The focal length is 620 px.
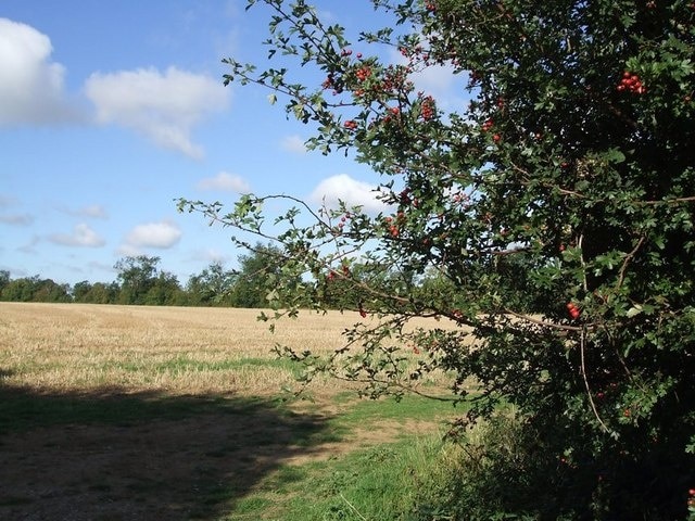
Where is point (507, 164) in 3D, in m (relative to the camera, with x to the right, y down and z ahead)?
(0.77, -0.46, 2.96)

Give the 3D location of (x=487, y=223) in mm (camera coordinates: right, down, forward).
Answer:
(775, -208, 3438)

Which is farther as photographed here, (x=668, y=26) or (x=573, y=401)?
(x=573, y=401)

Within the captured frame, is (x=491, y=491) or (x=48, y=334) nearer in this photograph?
(x=491, y=491)

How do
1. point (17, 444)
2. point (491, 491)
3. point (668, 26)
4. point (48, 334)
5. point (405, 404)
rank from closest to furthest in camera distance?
point (668, 26) < point (491, 491) < point (17, 444) < point (405, 404) < point (48, 334)

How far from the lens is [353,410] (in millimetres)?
13352

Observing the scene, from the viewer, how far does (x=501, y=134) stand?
321 centimetres

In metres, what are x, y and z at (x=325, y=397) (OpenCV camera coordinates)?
(-0.53, 3.29, 14.84)

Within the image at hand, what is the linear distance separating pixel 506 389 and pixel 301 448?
6.78 meters

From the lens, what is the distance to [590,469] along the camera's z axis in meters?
4.62

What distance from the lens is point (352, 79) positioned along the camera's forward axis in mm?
3141

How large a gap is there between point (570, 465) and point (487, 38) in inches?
132

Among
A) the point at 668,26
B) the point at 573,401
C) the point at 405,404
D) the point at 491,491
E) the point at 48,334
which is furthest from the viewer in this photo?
the point at 48,334

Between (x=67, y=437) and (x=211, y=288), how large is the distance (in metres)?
8.61

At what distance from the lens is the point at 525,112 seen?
10.8 feet

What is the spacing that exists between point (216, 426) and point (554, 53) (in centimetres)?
994

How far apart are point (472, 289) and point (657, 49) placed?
4.58 feet

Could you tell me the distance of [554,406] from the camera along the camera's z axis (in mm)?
3932

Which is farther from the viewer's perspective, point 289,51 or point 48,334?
point 48,334

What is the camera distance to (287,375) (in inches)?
660

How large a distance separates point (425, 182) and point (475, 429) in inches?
226

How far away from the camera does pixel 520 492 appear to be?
16.3 ft

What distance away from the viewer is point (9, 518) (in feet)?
21.3
